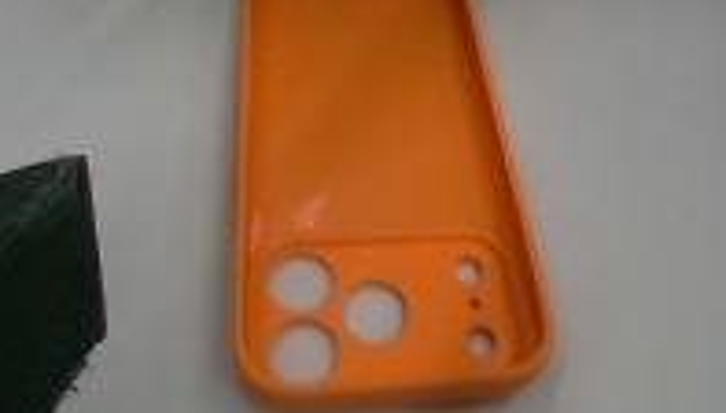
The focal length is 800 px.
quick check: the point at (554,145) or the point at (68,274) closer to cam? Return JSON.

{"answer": "point at (68,274)"}

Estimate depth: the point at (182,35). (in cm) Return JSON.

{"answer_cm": 25.8}

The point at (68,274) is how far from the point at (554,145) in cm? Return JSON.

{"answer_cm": 17.9}

